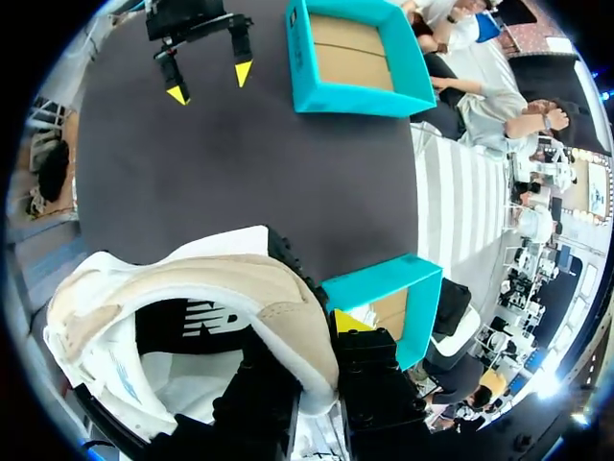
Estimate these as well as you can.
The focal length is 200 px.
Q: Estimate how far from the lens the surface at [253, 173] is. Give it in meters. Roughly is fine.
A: 0.39
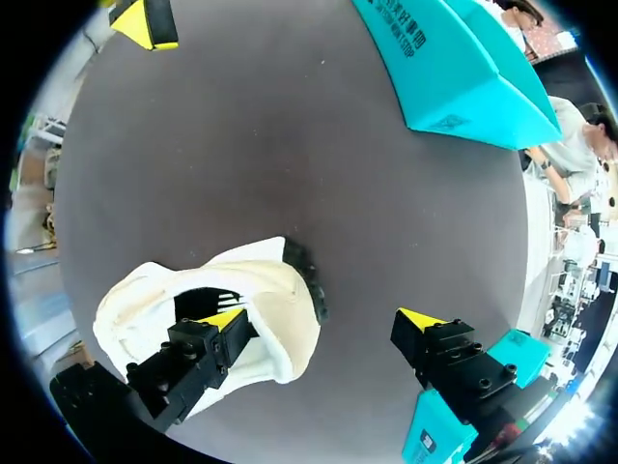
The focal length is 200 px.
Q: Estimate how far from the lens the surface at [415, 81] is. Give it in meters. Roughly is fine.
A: 0.16
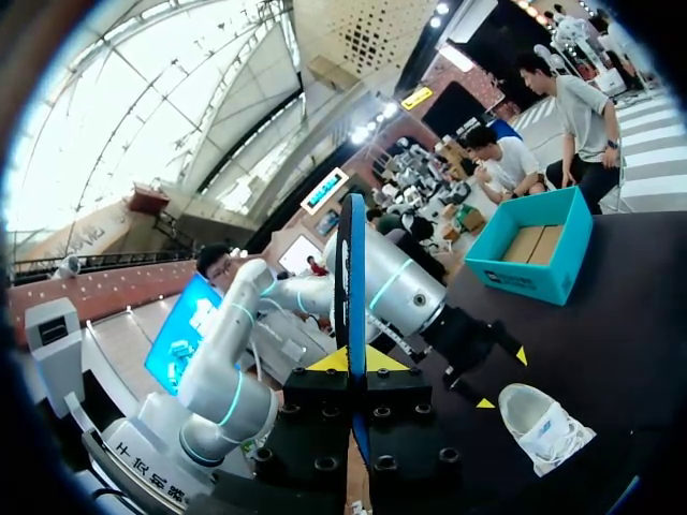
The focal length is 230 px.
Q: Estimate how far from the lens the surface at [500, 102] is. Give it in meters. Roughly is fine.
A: 4.28
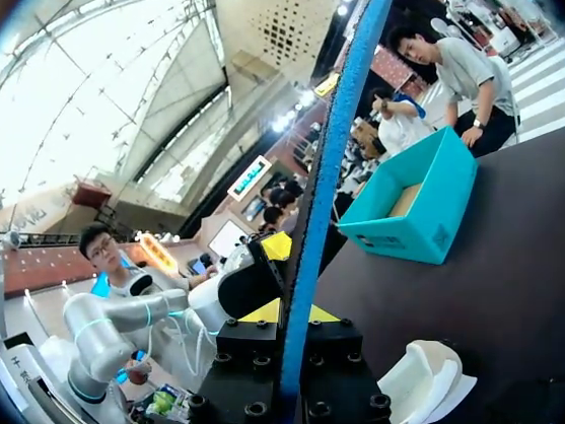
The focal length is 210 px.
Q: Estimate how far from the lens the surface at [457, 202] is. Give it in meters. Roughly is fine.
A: 0.34
